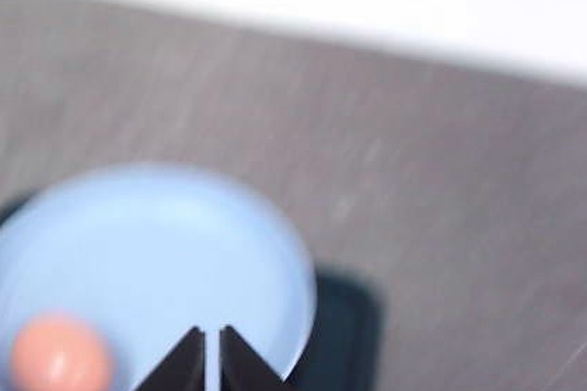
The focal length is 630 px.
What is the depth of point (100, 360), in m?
0.324
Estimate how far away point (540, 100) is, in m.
0.613
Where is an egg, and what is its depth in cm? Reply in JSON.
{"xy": [62, 363], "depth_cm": 31.4}
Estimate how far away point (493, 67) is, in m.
0.657
